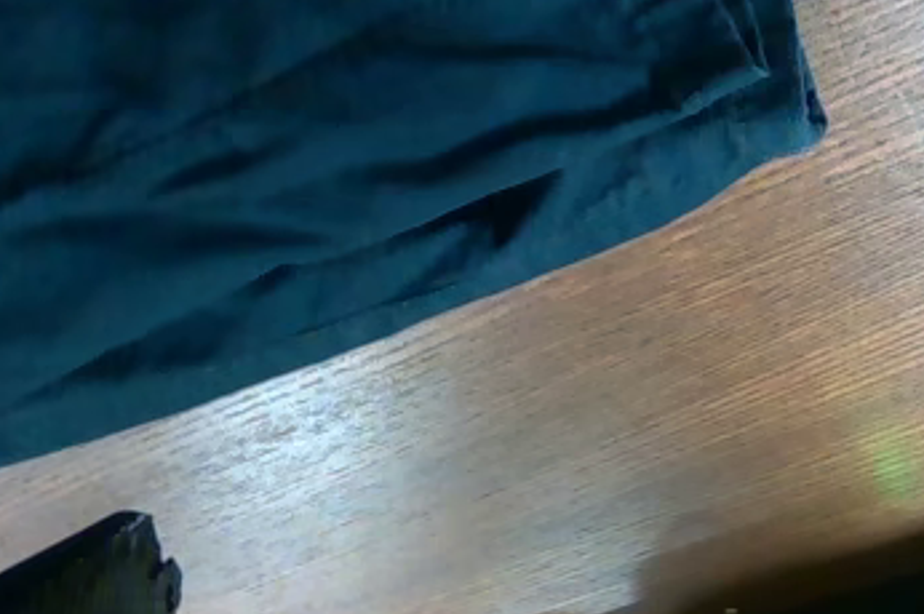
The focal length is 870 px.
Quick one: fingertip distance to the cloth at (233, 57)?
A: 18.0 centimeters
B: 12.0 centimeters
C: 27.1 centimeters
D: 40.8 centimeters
B
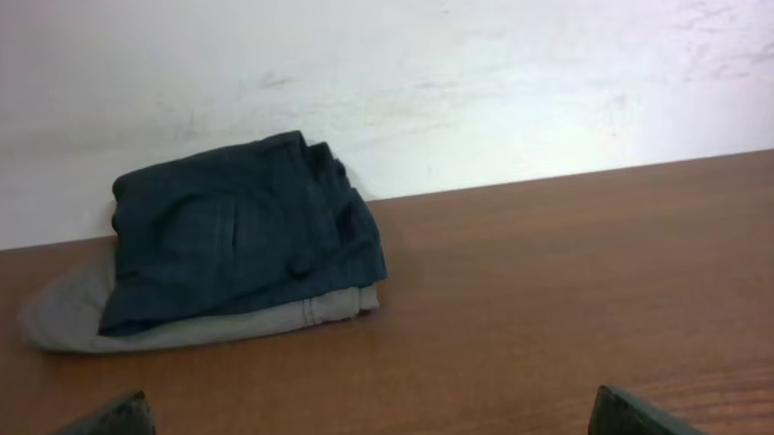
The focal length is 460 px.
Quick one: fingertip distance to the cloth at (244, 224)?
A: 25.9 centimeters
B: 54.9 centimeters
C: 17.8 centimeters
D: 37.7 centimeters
D
